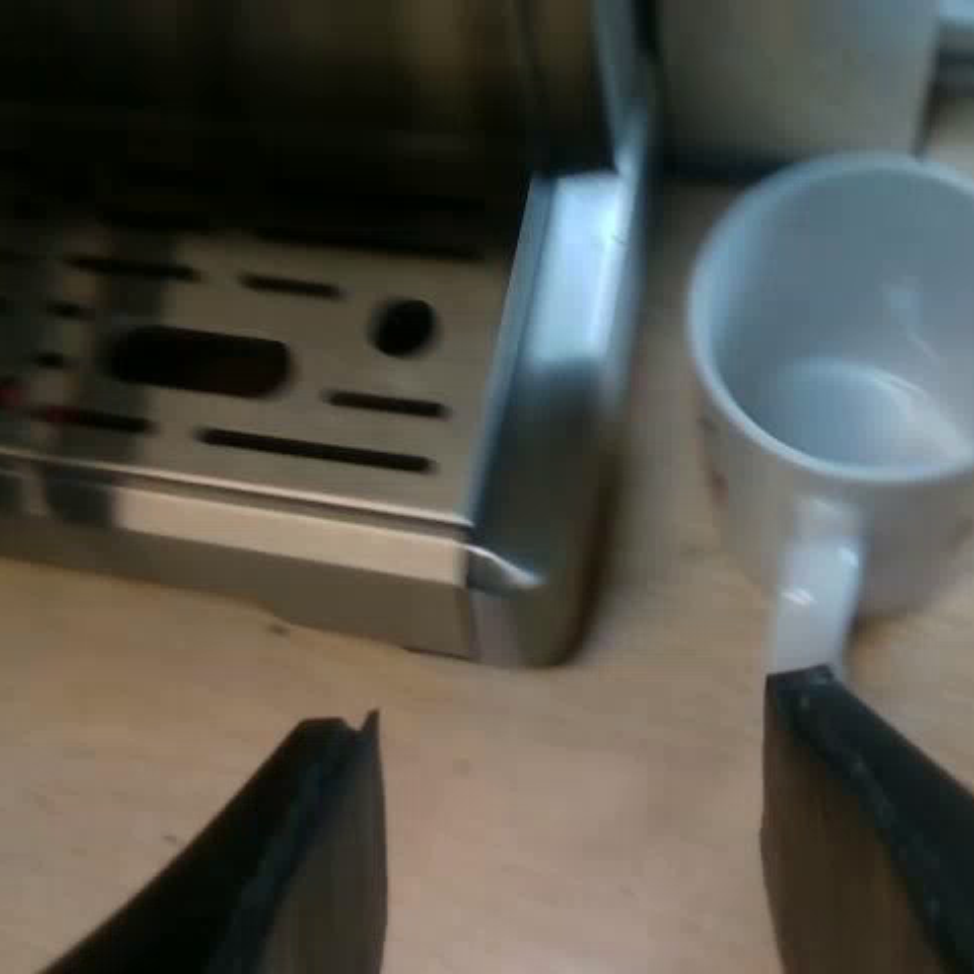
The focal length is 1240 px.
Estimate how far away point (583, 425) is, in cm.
32.7
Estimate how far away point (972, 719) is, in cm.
33.4
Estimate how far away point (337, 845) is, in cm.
10.5
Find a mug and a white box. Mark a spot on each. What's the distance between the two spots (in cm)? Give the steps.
Mug: at (875, 345), depth ≈ 35.4 cm
White box: at (790, 72), depth ≈ 36.1 cm
Offset across the image ≈ 8.3 cm
Depth offset = 36.1 − 35.4 = 0.7 cm
Straight-line distance = √(offset across the image² + depth offset²) = √(8.3² + 0.7²) = 8.3 cm
